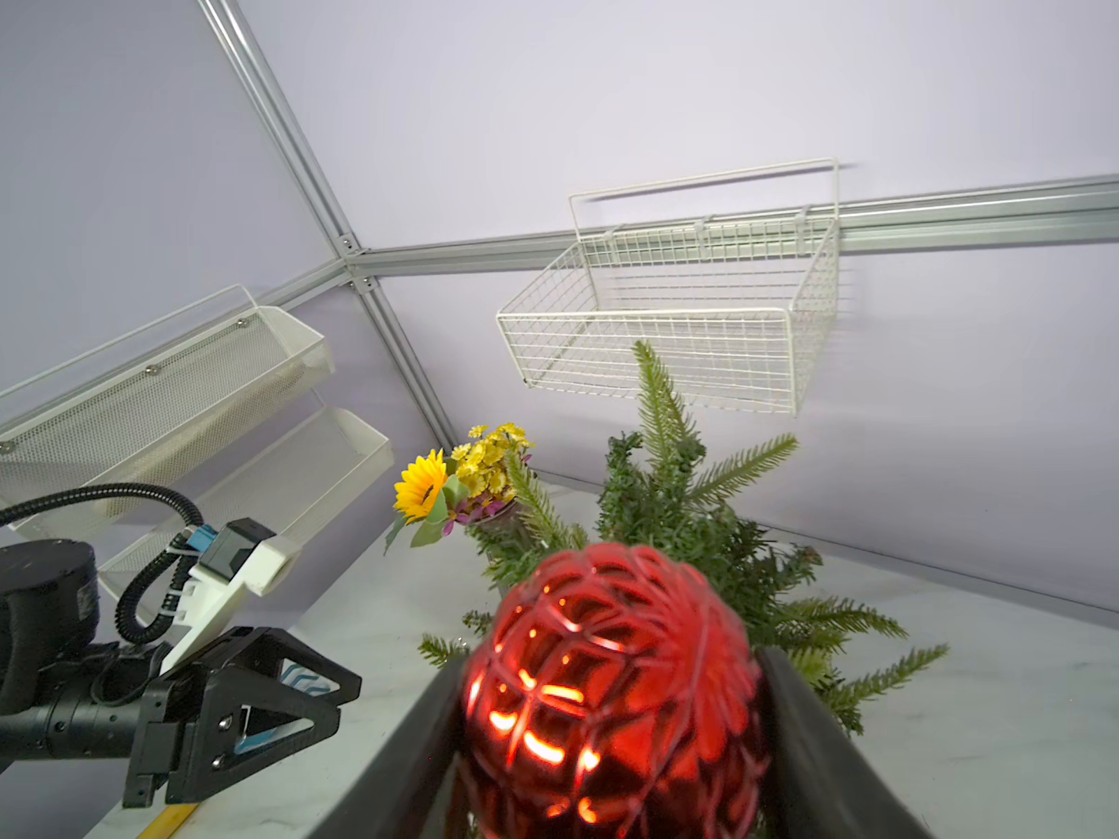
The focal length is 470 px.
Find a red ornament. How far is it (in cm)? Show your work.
Location: (612, 674)
Edges: (464, 691), (757, 691)
Apparent size = 757 - 464 = 293 px
True size ~ 4.6 cm
Depth = focal length * true size / apparent size = 470 * 4.6 / 293 = 7.4 cm
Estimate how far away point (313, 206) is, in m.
0.733
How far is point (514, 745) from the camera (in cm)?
6.8
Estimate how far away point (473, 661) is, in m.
0.079
